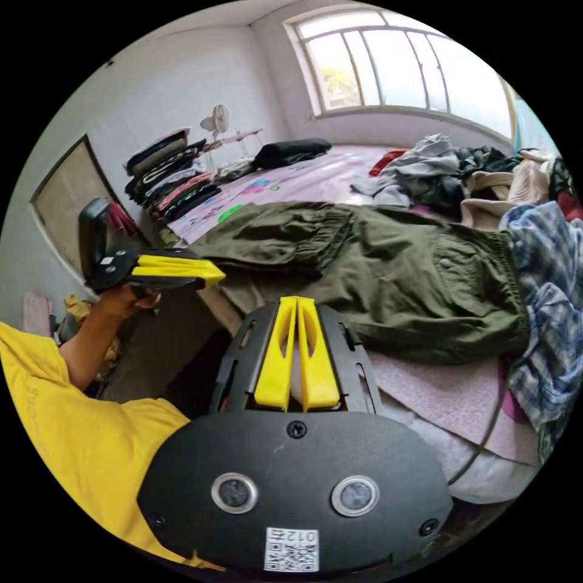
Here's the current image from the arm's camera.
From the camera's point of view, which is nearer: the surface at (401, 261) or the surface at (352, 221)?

the surface at (401, 261)

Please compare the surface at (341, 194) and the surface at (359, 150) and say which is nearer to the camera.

the surface at (341, 194)

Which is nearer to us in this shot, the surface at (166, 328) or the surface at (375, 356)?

the surface at (375, 356)

